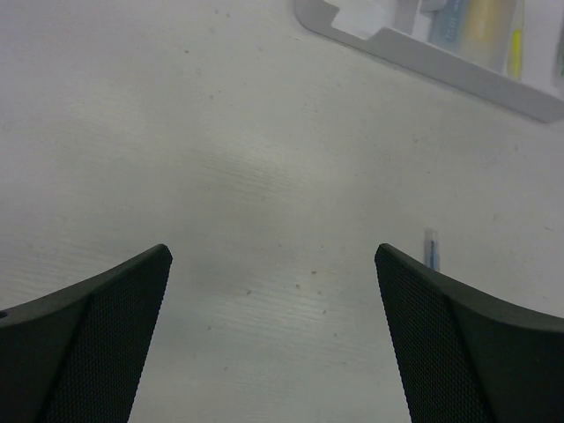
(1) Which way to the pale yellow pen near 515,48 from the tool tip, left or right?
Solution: Right
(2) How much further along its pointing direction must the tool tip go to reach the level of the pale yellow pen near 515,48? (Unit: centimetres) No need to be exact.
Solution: 22 cm
